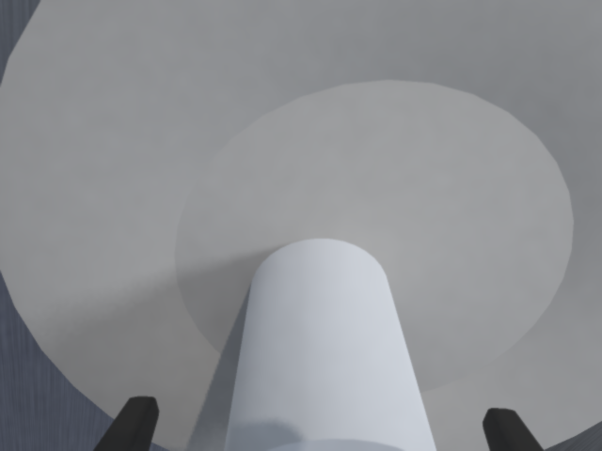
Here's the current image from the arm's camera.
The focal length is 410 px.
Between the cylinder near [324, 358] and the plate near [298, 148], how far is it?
About 5.3 cm.
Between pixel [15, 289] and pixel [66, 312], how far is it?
About 1.5 cm.
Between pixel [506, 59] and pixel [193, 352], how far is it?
About 12.7 cm.
